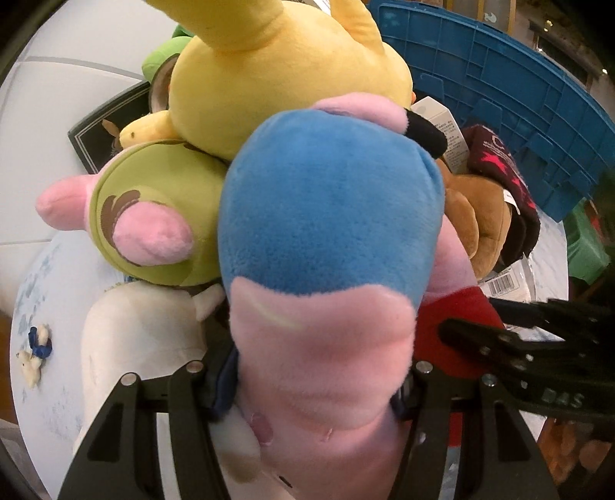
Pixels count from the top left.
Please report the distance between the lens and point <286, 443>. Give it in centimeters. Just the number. 7.1
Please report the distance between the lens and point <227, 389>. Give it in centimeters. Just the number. 7.6
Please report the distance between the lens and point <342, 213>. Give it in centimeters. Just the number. 6.0
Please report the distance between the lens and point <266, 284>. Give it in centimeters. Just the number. 6.3
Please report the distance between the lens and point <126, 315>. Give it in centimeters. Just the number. 12.1
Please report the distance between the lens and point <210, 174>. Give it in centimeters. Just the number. 12.1
